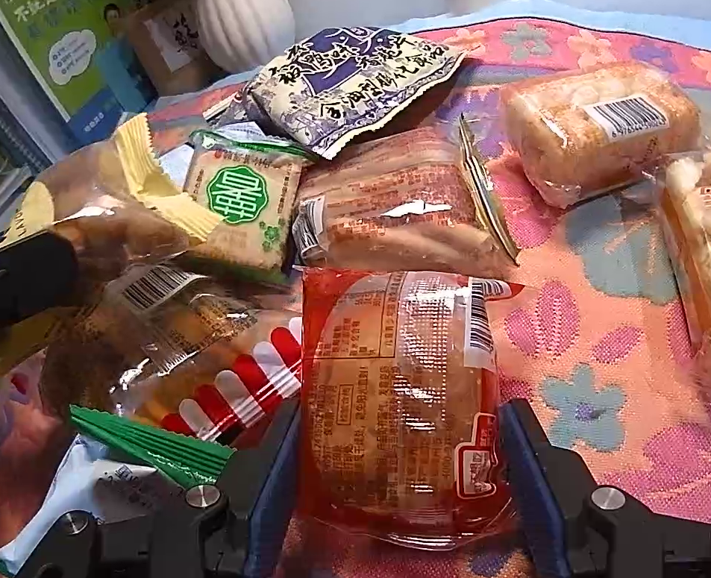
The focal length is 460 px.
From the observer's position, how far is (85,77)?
44.1 centimetres

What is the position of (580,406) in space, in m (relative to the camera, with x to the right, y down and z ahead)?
(0.064, 0.034, 0.118)

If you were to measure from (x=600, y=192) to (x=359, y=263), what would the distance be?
0.098 meters

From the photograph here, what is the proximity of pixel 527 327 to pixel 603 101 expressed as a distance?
9.4cm

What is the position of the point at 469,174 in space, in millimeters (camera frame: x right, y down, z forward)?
(43, -44, 166)

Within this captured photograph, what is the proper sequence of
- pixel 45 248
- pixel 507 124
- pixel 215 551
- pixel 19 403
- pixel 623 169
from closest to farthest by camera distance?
1. pixel 215 551
2. pixel 45 248
3. pixel 623 169
4. pixel 507 124
5. pixel 19 403

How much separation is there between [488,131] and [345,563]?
196 mm

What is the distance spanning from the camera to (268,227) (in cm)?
17.4

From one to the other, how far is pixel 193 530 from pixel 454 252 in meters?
0.114

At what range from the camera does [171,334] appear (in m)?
0.142

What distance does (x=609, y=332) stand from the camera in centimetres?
12.8

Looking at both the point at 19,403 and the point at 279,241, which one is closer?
the point at 279,241

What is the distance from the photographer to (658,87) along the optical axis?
0.145 meters

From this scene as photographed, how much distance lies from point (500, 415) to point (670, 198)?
0.090 meters

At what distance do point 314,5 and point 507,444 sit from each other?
468 millimetres

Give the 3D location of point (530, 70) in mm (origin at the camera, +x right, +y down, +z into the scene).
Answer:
(93, -119, 215)

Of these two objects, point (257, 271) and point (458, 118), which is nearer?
point (257, 271)

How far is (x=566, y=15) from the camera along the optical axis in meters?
0.219

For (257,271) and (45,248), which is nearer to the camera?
(45,248)

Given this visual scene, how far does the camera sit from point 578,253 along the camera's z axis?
15.1 cm

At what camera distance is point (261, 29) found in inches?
14.72

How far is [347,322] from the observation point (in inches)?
4.50

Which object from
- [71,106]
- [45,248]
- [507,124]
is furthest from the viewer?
[71,106]
